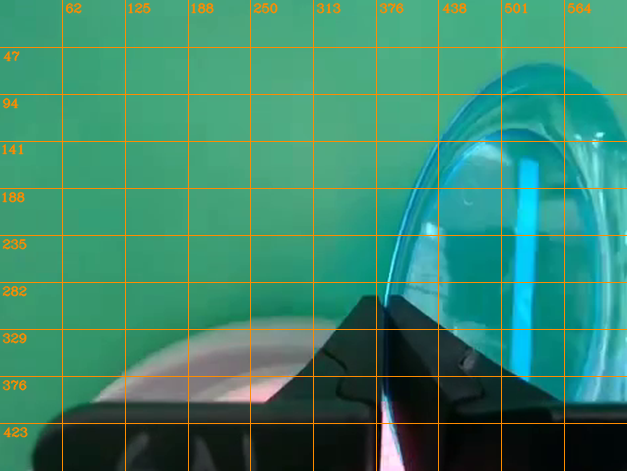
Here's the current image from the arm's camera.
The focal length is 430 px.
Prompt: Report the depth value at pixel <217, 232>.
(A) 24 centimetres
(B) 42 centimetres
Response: A

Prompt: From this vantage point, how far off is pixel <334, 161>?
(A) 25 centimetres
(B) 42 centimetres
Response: A

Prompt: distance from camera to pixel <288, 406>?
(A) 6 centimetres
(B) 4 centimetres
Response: B

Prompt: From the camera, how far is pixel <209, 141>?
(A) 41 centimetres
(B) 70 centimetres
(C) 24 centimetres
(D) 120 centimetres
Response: C

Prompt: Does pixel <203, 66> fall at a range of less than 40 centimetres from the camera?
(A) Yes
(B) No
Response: A

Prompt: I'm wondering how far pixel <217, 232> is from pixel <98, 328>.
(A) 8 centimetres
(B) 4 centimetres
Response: A

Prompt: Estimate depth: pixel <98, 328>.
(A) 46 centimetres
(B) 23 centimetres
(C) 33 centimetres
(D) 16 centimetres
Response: B

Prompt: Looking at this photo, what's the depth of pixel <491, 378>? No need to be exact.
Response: 6 centimetres

